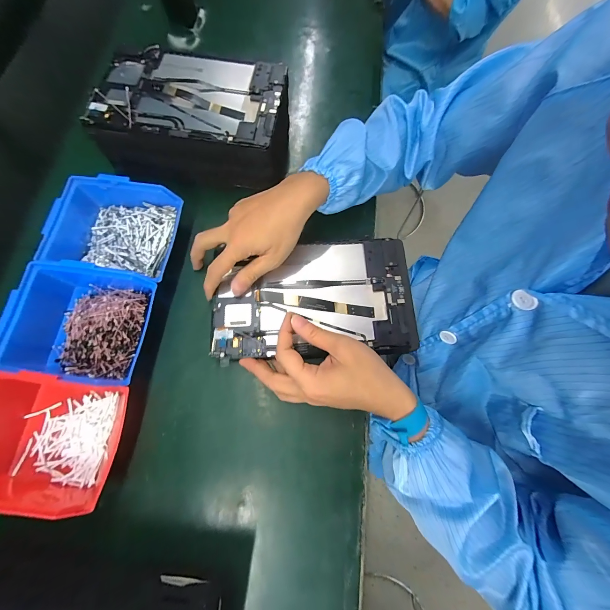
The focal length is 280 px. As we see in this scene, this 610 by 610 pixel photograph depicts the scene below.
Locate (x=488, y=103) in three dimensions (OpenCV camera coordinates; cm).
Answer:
(18.7, -20.5, 28.4)

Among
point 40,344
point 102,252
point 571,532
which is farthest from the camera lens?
point 102,252

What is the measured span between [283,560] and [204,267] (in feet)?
1.18

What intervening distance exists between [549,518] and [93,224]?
61.6 centimetres

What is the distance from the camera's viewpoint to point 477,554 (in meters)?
0.25

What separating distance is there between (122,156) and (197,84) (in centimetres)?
14.0

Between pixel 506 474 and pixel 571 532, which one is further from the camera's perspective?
pixel 506 474

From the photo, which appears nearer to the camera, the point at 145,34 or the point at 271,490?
the point at 271,490

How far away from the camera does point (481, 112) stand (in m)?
0.29

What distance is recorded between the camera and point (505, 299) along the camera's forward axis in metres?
0.26

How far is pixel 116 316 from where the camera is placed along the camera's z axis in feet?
1.07

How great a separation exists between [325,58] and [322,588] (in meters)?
0.77

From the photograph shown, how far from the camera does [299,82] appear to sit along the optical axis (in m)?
0.49

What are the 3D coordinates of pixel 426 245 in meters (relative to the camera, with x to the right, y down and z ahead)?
(0.578, -0.285, 1.329)

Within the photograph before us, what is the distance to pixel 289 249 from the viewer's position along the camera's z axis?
328mm

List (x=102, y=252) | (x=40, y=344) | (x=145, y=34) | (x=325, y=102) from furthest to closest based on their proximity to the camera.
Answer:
1. (x=145, y=34)
2. (x=325, y=102)
3. (x=102, y=252)
4. (x=40, y=344)

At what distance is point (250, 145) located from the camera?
346mm

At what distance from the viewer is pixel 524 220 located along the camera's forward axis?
263 mm

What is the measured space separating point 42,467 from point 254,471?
231 mm

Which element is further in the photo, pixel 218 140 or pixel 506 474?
pixel 218 140

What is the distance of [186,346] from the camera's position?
14.36 inches

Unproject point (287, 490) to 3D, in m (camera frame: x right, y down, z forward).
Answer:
(-0.020, 0.212, 0.319)

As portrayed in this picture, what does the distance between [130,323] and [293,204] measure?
0.23 meters
